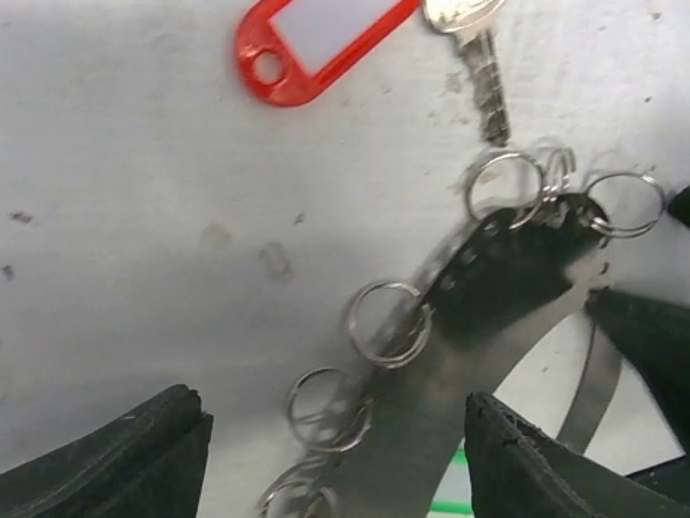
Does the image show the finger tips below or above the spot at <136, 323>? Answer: Below.
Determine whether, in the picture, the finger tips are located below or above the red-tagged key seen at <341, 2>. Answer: Below.
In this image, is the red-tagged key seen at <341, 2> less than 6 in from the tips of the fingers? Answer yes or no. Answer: Yes.
